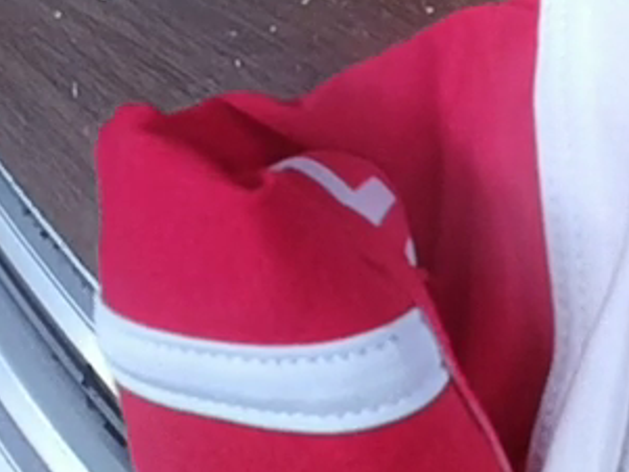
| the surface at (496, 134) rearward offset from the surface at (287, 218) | 3.3 centimeters. |
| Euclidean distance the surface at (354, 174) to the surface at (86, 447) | 9.9 centimeters. |
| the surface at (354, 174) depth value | 8.5 centimeters. |
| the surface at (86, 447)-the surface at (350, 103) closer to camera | The surface at (350, 103). |
